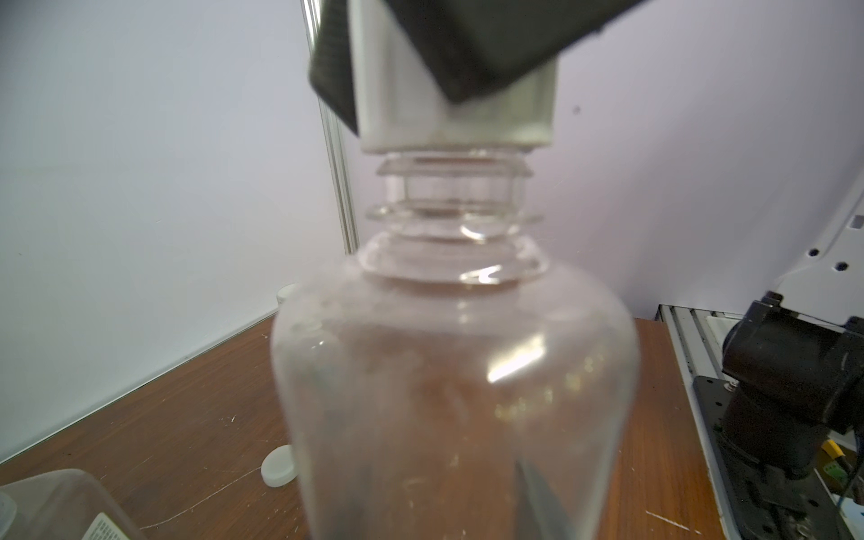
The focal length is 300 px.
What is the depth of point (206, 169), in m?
0.50
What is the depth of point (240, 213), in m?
0.56
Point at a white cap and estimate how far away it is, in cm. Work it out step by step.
Position in the image: (277, 467)
Edges: (274, 449), (281, 485)
Size in the image = √((281 - 274)² + (485 - 449)²) = 37 px
Real size ≈ 4.0 cm
Depth = focal length × real size / size in the image = 300 × 4.0 / 37 = 32.4 cm
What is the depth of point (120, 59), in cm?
39.6
